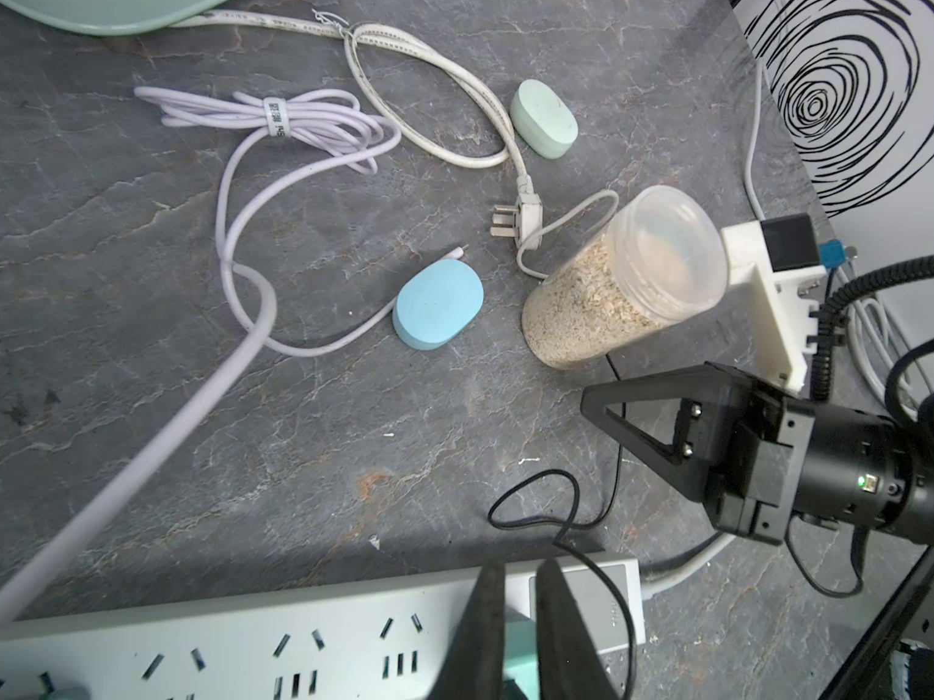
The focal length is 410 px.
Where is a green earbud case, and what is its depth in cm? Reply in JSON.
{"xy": [543, 119], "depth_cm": 32.9}
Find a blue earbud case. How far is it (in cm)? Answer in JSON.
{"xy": [438, 303], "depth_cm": 24.7}
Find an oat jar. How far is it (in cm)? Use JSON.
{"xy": [622, 284], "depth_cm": 21.1}
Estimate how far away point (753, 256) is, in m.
0.23
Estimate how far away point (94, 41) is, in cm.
22.8
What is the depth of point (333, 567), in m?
0.21
